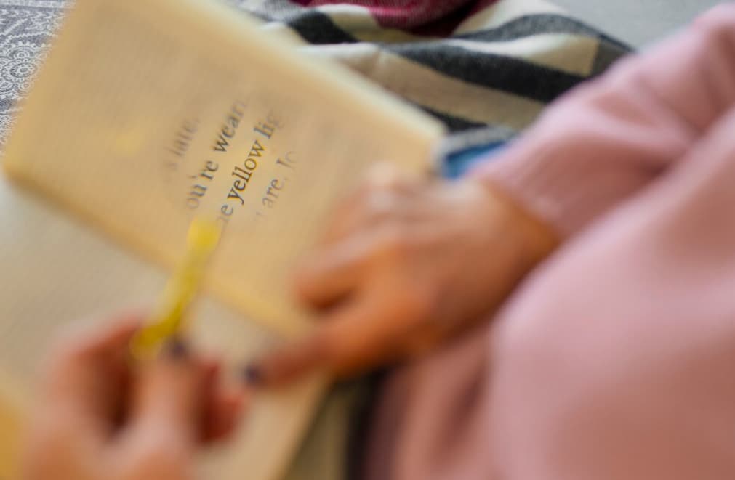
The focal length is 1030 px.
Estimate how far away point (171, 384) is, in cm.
44.4
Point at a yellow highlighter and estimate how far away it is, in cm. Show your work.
Location: (179, 291)
Opposite edges: (142, 360), (214, 222)
Size in pixels = √((214 − 142)² + (360 − 222)²) = 156 px
Actual size ≈ 7.5 cm
Distance = focal length × actual size / size in pixels = 1030 × 7.5 / 156 = 49.5 cm
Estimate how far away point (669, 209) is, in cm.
51.3
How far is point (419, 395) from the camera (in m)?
0.54
